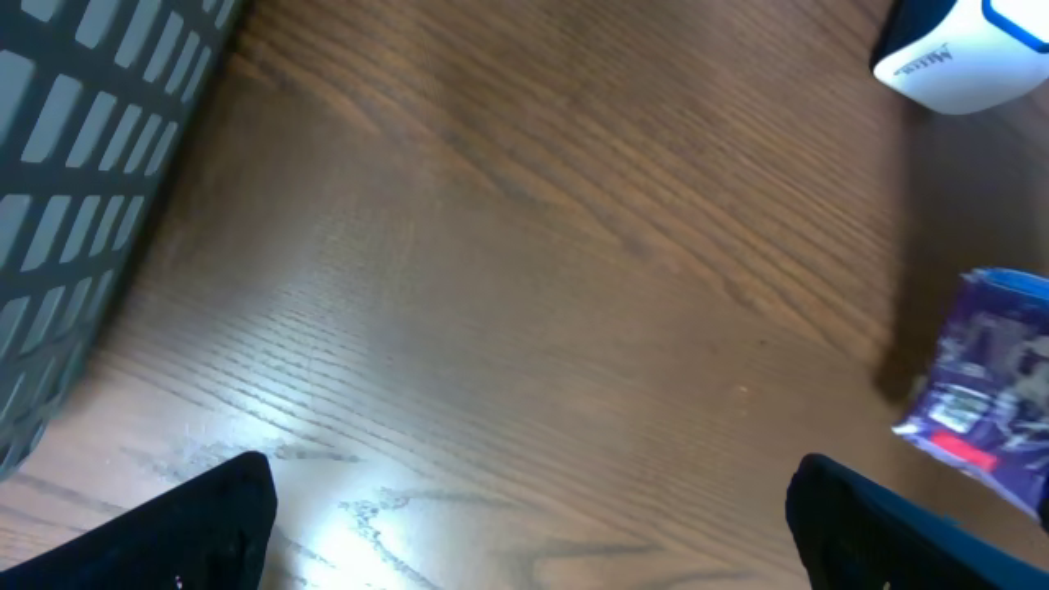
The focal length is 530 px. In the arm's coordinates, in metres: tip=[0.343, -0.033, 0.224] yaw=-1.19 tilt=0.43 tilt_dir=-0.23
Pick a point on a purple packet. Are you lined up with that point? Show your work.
Purple packet: at (974, 423)
Spot straight below the gripper: (427, 312)
Error right in the picture ≈ 0.323 m
Error up in the picture ≈ -0.066 m
Picture right, in the arm's axes = (cos(yaw), sin(yaw)) = (cos(-1.19), sin(-1.19)) = (0.372, -0.928)
Picture up, in the arm's axes = (-sin(yaw), cos(yaw)) = (0.928, 0.372)
Move = error right × picture right + error up × picture up = 0.323 × (0.372, -0.928) + (-0.066) × (0.928, 0.372) = (0.059, -0.324) m
Target = tip + move = (0.343, -0.033) + (0.059, -0.324) = (0.402, -0.357) m
Length of the move = √(0.059² + (-0.324)²) = 0.329 m
Lined up (within 0.02 m)? 0.329 ≥ 0.02, so no
